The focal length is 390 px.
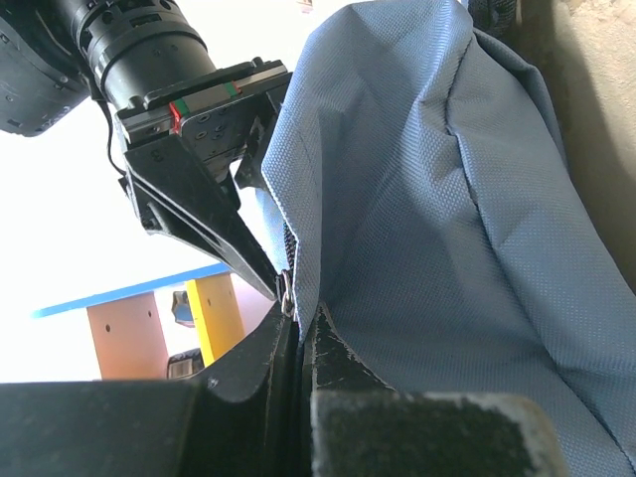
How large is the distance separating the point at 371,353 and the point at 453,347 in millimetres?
29

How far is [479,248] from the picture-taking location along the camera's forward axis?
5.11 inches

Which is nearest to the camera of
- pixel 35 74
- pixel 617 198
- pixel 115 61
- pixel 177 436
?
pixel 177 436

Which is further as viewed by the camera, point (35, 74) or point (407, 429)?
point (35, 74)

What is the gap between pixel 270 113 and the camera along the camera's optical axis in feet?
0.579

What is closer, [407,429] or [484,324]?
[407,429]

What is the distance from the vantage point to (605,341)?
11.5 centimetres

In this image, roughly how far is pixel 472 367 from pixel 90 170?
86.1 centimetres

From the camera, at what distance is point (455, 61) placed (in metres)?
0.131

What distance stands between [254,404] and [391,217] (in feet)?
0.337

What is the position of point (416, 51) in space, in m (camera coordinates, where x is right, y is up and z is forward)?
(0.033, 0.067, 0.136)

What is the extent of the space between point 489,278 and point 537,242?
1.9cm

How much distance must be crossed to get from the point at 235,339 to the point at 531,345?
419mm

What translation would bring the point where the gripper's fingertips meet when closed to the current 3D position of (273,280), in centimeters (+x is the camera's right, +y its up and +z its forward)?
(-1.2, 0.9, 0.5)

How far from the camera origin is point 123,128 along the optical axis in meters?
0.152

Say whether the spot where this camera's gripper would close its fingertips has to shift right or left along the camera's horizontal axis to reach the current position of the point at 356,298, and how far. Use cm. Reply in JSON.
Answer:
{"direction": "right", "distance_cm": 2.0}

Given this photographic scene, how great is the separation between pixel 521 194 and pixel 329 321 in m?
0.073

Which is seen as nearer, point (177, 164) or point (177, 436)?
point (177, 436)

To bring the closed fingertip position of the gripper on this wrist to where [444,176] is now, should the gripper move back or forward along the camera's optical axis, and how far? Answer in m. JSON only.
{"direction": "back", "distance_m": 0.021}

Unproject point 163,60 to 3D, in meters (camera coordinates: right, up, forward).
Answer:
(-0.076, 0.085, 0.180)

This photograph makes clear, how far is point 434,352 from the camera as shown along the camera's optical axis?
0.136 m

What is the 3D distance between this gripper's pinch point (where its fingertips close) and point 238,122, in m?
0.095

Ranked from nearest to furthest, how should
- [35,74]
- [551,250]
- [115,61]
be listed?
1. [551,250]
2. [115,61]
3. [35,74]

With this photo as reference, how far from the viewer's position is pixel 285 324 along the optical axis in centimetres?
11.1

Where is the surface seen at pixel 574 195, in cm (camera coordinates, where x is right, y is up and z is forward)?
(8.6, 1.6, 13.1)

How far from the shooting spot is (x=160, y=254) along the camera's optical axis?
0.756 meters

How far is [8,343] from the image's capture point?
736 millimetres
